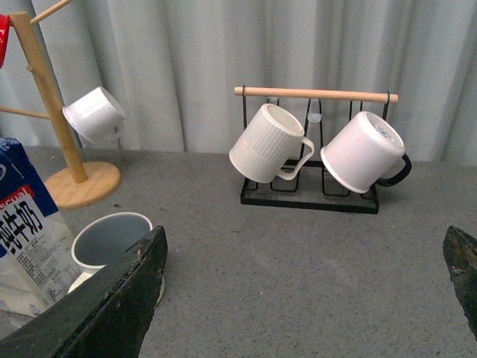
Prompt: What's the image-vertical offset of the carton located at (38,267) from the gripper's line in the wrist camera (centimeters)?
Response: Down by 19.3 cm.

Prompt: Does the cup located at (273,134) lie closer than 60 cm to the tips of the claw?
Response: Yep.

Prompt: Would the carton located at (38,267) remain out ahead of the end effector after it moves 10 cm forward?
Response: Yep.

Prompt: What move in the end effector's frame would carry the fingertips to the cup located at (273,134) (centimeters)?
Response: Left by 0.6 cm; down by 13.6 cm; forward by 34.9 cm.

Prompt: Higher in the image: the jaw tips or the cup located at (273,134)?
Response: The cup located at (273,134).

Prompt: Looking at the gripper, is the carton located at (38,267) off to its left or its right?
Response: Left.

